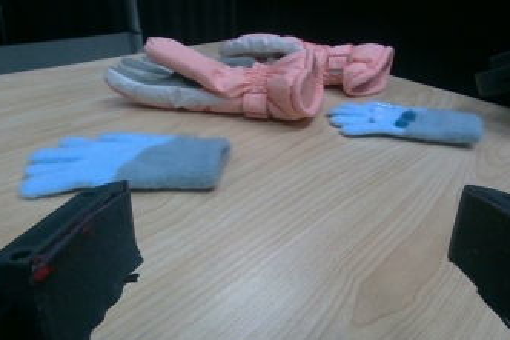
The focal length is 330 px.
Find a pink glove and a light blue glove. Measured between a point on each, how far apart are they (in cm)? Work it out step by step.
Pink glove: pixel (260, 90), depth ≈ 29.8 cm
Light blue glove: pixel (375, 119), depth ≈ 31.3 cm
Gap across the image ≈ 11.1 cm
Depth gap = 31.3 - 29.8 = 1.5 cm
Distance = √(gap across the image² + depth gap²) = √(11.1² + 1.5²) = 11.2 cm
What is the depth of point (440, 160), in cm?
27.0
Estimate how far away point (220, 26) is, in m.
1.614
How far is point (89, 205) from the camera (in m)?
0.074
